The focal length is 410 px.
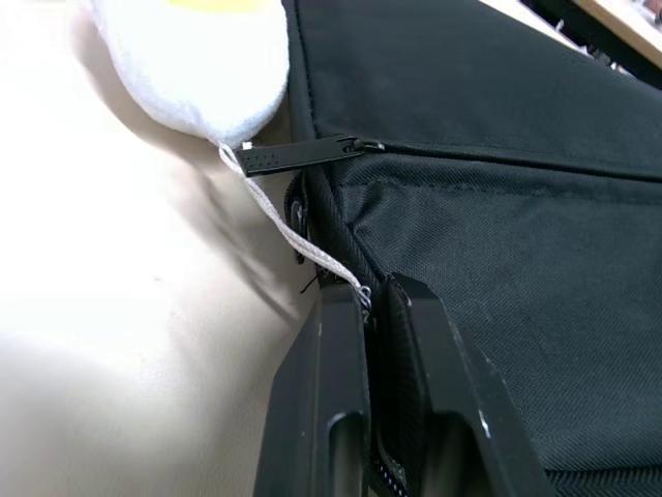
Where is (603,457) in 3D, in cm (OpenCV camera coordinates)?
(6.3, 4.8, 9.3)

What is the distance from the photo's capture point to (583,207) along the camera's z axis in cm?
14.8

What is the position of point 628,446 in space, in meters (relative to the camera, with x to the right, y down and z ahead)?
(0.071, 0.048, 0.096)

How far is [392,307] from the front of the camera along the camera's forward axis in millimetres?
79

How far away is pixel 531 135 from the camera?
0.517 ft

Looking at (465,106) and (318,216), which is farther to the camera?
(465,106)

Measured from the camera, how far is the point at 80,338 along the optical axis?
94 mm

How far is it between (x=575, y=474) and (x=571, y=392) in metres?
0.019

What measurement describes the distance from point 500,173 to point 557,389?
69 millimetres

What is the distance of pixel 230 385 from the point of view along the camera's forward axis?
3.84 inches

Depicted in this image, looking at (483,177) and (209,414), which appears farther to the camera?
(483,177)

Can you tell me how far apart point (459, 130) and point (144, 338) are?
118 mm

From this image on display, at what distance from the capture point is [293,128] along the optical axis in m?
0.129

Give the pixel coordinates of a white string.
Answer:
(302, 244)

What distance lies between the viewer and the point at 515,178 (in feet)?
0.447

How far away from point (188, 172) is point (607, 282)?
139 mm

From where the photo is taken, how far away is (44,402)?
83mm
